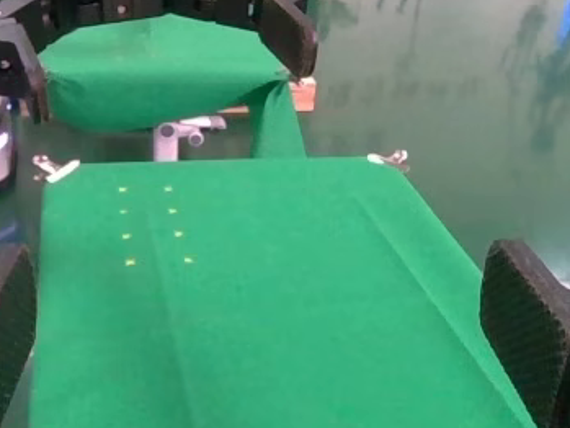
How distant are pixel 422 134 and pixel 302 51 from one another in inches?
81.92

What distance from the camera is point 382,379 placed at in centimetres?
73.7

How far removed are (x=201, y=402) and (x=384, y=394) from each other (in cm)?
18.2

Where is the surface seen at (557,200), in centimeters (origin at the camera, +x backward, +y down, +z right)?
(-201.8, -3.8, 73.6)

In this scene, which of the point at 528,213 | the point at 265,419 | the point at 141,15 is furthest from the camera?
the point at 528,213

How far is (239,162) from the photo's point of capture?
110.0cm

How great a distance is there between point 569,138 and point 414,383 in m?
1.820

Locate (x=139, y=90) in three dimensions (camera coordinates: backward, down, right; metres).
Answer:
(-1.370, -0.240, -0.285)

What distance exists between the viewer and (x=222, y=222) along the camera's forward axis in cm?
95.9

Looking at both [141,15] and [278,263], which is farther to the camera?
[278,263]

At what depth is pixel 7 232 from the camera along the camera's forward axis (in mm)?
1641

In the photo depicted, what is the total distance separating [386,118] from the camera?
2.399 metres

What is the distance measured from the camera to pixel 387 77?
2.678 metres

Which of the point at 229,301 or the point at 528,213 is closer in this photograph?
the point at 229,301

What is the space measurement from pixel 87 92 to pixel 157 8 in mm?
1091

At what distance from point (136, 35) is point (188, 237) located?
0.749 meters

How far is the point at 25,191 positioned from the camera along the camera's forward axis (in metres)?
1.785

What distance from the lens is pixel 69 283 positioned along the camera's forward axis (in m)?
0.834

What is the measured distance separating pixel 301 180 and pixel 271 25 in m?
0.777

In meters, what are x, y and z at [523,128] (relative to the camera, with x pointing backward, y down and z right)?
(-2.383, -0.277, 0.761)

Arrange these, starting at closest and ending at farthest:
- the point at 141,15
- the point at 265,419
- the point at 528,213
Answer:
the point at 141,15, the point at 265,419, the point at 528,213

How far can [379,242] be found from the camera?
937 mm
